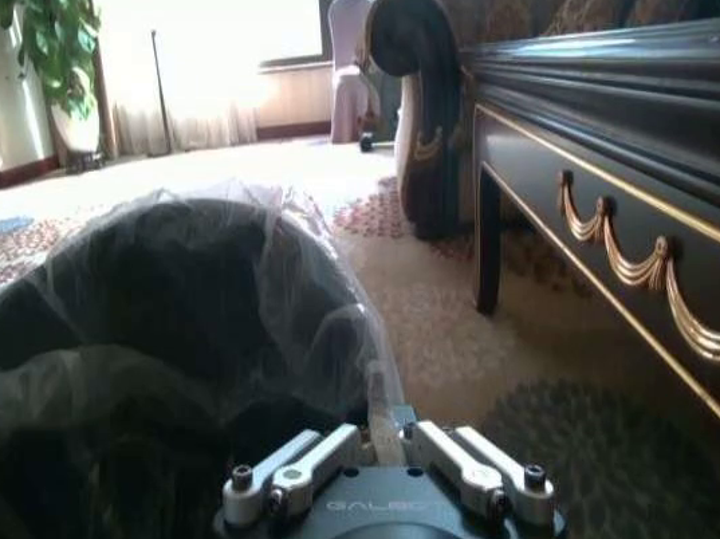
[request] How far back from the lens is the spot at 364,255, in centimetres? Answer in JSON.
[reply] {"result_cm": 154.8}
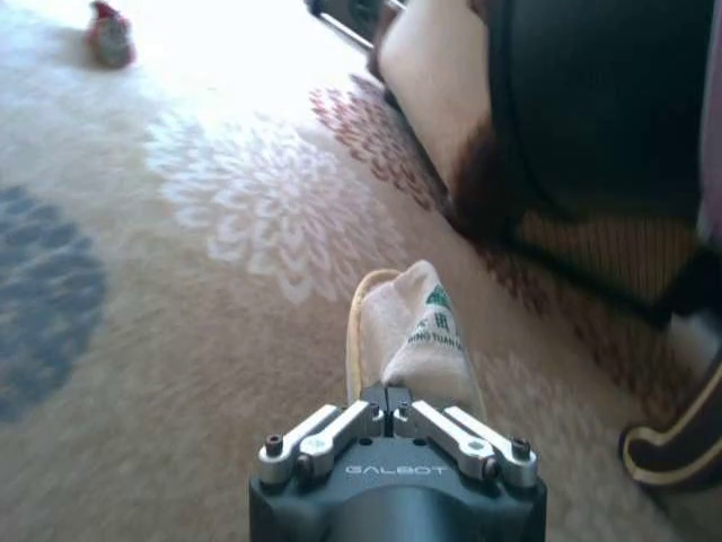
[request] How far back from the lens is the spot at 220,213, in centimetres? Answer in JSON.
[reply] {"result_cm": 48.0}
